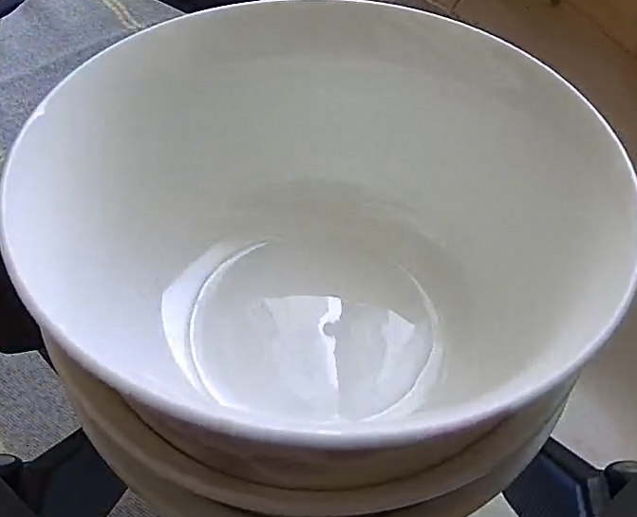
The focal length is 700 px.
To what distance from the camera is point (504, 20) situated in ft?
1.357

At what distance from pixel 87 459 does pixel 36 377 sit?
0.470 feet

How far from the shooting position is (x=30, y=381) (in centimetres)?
24.0

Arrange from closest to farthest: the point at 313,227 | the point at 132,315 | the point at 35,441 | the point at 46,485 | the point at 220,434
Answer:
the point at 220,434
the point at 46,485
the point at 132,315
the point at 313,227
the point at 35,441

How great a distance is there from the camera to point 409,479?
8.9 cm

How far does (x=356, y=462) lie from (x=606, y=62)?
392 millimetres

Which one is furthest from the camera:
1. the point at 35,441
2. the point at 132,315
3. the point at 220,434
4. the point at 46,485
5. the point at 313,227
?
the point at 35,441

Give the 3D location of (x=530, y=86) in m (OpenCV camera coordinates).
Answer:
(0.041, -0.033, 0.130)

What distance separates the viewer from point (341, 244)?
0.487 feet

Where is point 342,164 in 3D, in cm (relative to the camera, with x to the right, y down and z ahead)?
(0.5, -2.0, 15.0)

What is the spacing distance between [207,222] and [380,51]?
2.01 inches

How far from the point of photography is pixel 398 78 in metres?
0.145

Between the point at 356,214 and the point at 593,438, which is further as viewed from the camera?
the point at 593,438

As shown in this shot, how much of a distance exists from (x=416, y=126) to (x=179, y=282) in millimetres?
58

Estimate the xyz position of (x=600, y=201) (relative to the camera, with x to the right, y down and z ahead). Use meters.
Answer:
(0.048, -0.010, 0.112)

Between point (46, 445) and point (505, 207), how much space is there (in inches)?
6.90

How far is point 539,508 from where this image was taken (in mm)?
112

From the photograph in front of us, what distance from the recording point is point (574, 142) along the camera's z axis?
0.121 metres

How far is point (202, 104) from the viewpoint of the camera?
0.142 metres

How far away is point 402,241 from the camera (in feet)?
0.483

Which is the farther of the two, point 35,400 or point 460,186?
point 35,400

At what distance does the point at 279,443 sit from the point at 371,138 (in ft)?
0.282

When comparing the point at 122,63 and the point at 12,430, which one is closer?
the point at 122,63
